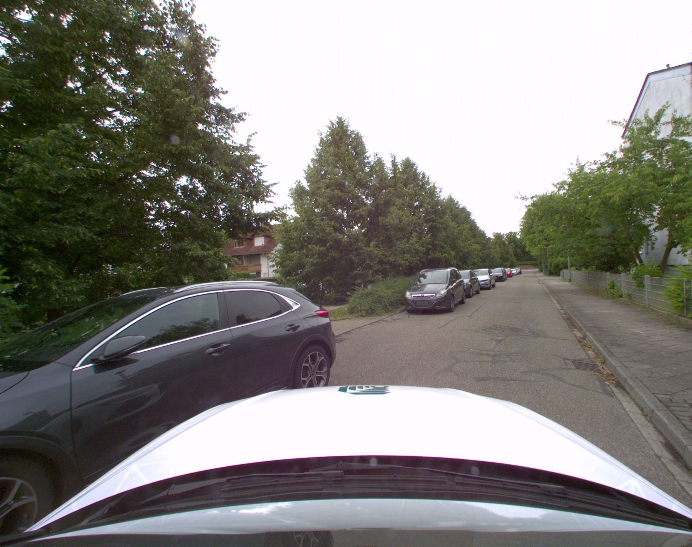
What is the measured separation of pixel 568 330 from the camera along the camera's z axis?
7211 mm

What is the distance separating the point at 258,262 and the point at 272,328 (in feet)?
148

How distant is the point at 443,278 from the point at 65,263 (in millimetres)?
12251

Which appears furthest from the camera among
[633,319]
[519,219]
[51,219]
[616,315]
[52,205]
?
[519,219]

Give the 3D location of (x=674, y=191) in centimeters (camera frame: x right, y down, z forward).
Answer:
(1370, -338, 1213)

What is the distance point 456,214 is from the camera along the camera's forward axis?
36.1 meters

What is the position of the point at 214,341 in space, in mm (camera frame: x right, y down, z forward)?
(-1154, 594, 2767)

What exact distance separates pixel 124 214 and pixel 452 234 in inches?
833

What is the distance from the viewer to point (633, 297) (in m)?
10.1

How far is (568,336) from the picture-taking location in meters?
6.67

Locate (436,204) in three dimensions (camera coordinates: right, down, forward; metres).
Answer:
(7.04, -5.33, 23.45)

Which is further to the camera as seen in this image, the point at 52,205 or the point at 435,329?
the point at 435,329

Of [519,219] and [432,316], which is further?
[519,219]

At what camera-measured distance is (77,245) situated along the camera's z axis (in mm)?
6026

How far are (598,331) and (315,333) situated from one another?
6457mm

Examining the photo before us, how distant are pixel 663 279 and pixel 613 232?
25.9 ft

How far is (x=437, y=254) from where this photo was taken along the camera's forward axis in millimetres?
22301

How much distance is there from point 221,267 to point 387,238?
8.78 metres

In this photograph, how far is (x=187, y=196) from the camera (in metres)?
7.39

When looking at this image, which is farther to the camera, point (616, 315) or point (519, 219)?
point (519, 219)

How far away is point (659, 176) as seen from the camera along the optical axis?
11.9 m

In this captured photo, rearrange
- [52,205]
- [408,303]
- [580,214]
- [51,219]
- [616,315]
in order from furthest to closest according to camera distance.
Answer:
[580,214] → [408,303] → [616,315] → [51,219] → [52,205]

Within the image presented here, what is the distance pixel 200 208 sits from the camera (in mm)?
6496
